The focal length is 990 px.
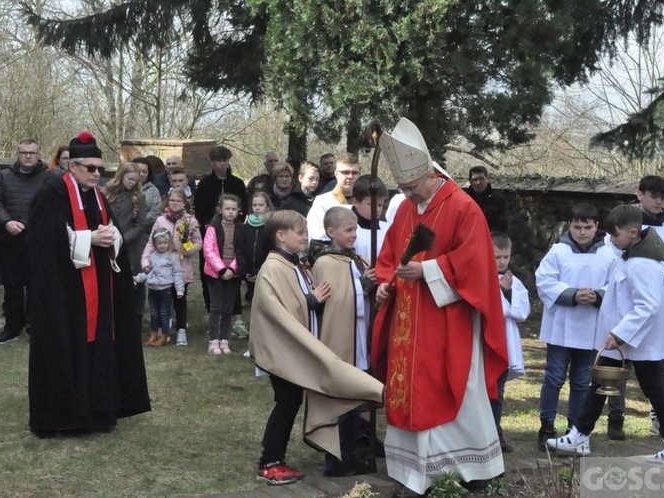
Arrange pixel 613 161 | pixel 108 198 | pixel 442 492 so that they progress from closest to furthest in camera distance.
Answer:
pixel 442 492 < pixel 108 198 < pixel 613 161

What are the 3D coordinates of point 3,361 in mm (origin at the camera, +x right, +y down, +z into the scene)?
(-2971, 1018, 8919)

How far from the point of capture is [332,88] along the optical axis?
10391 mm

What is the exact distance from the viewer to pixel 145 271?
9779mm

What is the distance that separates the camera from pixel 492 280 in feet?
17.2

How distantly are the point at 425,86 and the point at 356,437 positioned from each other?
5191mm

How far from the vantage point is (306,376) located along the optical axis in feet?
17.7

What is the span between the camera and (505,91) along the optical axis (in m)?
10.6

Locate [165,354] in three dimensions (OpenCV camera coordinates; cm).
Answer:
(-160, 101, 947)

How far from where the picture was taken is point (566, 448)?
6.26 m

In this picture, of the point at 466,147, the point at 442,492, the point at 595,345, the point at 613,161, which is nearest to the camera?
the point at 442,492

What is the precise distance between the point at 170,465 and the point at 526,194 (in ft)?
29.9

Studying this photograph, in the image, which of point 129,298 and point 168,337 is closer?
point 129,298

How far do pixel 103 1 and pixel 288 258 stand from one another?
15786mm

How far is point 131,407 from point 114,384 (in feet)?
0.75

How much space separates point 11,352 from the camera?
9.35 meters

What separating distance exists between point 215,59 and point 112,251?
771cm

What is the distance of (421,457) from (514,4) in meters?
6.42

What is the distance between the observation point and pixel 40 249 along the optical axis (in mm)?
6545

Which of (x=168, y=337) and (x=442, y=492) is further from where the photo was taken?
(x=168, y=337)

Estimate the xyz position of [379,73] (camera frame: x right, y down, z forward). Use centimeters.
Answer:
(48, -179, 1006)

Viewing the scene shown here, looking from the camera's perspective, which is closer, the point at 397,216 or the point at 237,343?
the point at 397,216

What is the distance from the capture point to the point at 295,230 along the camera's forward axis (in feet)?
18.6
